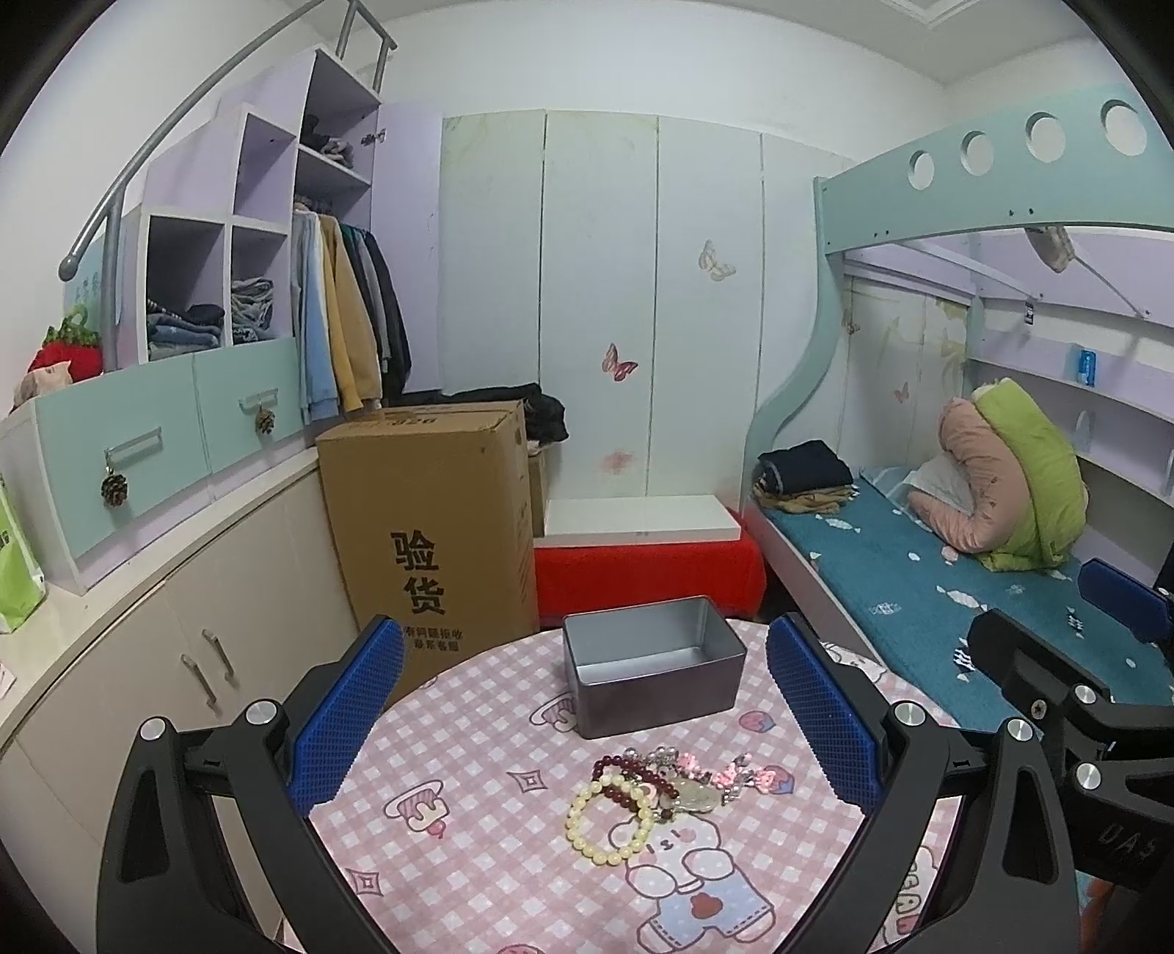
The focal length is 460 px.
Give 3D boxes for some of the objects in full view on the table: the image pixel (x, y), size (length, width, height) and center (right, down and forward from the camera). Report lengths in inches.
1. gray metal box: [640, 668]; [6.0, 4.1, 2.7]; [2.3, 6.6, 14.9] in

